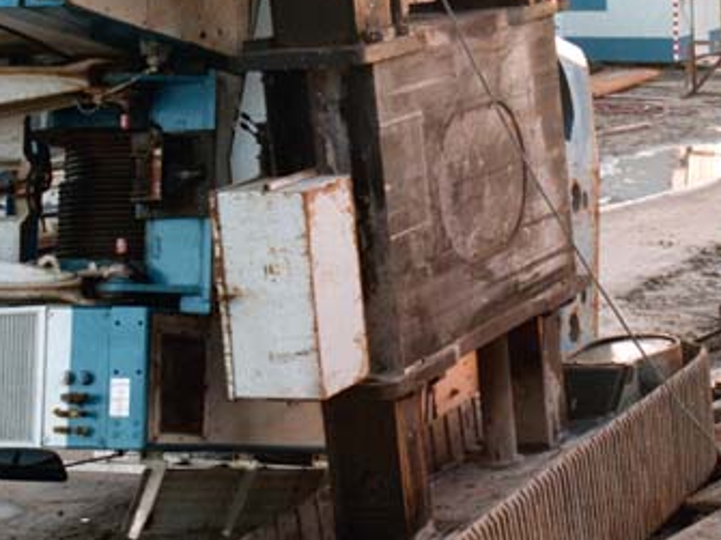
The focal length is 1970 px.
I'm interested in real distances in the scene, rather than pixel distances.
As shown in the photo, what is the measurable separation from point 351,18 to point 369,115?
47cm

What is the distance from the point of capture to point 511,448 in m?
11.6

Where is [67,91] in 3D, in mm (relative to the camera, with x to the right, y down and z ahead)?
(-1520, -930, 10368)

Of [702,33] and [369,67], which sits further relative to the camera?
[702,33]

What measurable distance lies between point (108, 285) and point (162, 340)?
1.46 feet

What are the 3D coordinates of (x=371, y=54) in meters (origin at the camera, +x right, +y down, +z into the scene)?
(0.05, -1.02, 9.33)

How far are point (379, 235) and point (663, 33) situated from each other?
84.7 feet

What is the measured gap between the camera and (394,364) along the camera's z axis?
963cm

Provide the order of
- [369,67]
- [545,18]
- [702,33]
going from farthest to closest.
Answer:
1. [702,33]
2. [545,18]
3. [369,67]

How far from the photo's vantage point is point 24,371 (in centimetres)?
1043

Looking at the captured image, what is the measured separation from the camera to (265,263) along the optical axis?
29.7ft

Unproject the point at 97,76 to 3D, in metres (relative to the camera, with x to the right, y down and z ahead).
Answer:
(-1.36, -1.01, 10.35)

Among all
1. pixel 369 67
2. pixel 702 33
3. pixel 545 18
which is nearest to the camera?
pixel 369 67

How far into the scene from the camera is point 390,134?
9555 mm

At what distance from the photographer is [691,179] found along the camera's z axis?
82.8 ft

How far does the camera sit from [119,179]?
1053 centimetres

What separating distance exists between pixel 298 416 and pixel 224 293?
220cm

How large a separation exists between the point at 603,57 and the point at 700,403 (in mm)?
23770

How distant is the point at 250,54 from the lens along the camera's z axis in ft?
31.6

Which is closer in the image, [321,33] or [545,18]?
[321,33]

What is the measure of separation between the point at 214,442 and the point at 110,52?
7.12 feet

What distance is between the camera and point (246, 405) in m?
11.0
